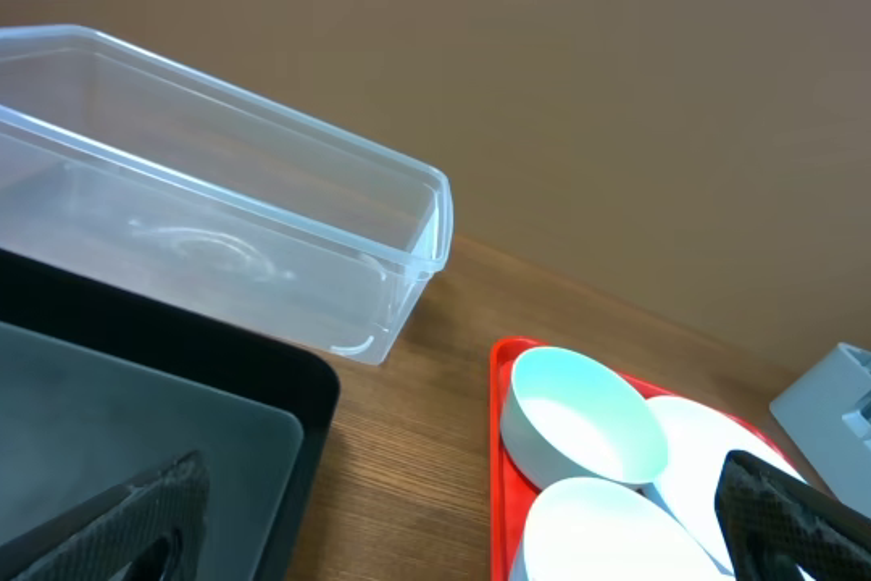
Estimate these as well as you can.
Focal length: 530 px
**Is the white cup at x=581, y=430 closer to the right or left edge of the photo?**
Right

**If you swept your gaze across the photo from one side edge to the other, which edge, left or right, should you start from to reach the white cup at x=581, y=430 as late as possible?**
Left

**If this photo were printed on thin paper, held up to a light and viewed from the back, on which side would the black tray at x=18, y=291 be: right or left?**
Right

